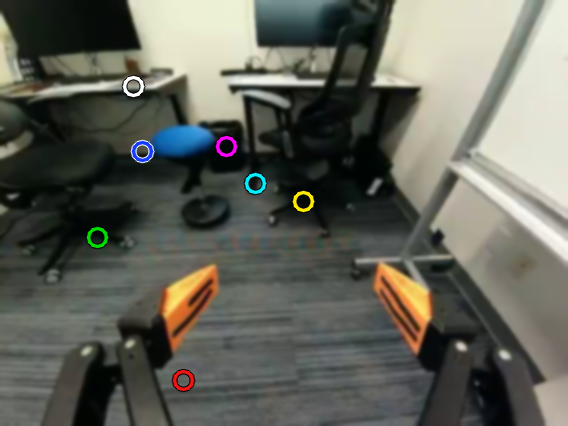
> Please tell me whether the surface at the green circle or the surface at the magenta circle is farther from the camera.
The surface at the magenta circle.
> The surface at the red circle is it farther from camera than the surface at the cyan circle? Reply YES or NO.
NO
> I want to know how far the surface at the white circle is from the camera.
Close to 1.27 m.
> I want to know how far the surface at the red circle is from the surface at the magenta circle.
Roughly 1.66 m.
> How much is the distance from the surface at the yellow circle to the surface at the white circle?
Roughly 1.30 m.
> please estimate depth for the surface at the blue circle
It's about 2.06 m away.
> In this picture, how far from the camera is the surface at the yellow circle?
Depth: 1.60 m.
